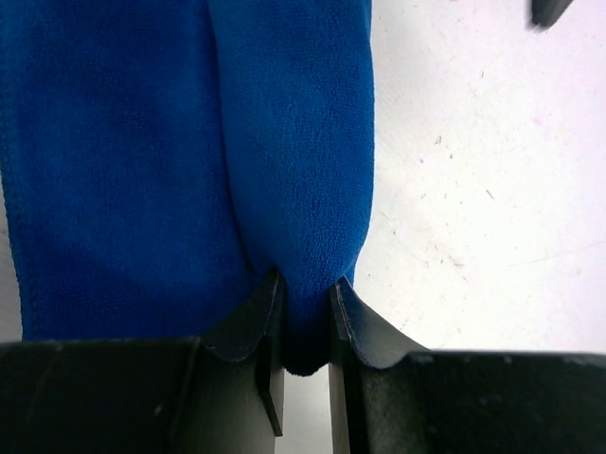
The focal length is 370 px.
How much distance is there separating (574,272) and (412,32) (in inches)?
10.31

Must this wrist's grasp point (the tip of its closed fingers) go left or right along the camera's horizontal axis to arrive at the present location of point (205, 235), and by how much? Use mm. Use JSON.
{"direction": "left", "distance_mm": 39}

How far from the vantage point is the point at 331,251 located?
122 millimetres

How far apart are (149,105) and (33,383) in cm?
13.1

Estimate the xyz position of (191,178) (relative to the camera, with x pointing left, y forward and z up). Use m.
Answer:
(0.046, 0.143, 0.021)

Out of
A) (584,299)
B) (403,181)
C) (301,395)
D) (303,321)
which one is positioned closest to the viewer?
(303,321)

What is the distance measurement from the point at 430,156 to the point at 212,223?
14.9 cm

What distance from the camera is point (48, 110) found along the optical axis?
0.126 meters

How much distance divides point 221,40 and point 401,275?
15.7 centimetres

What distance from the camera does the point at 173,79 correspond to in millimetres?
143

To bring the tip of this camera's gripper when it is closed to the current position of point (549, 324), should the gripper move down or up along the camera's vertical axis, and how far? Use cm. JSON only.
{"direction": "down", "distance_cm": 6.1}

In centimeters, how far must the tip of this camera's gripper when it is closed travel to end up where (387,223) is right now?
8.4

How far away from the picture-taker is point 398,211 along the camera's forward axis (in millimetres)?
219

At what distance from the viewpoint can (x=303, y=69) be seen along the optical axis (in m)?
0.126

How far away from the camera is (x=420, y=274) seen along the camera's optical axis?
9.14 inches

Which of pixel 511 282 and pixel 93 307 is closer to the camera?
pixel 93 307

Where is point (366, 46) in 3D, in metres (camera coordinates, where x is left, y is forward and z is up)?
(-0.020, 0.130, 0.066)

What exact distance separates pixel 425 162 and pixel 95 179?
0.179m

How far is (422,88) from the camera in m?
0.225

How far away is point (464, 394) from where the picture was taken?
31mm

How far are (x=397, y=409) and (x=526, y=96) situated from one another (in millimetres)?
313

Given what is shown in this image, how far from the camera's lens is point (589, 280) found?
1.142 ft

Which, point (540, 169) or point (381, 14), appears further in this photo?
point (540, 169)

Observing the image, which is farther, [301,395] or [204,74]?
[301,395]

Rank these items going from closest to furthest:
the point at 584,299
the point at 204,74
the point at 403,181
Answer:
the point at 204,74 < the point at 403,181 < the point at 584,299

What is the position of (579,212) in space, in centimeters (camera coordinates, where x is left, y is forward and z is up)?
(-24.3, 33.2, 1.9)

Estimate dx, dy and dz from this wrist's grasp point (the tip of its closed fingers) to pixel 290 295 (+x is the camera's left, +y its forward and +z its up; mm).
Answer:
(5, -27, -3)
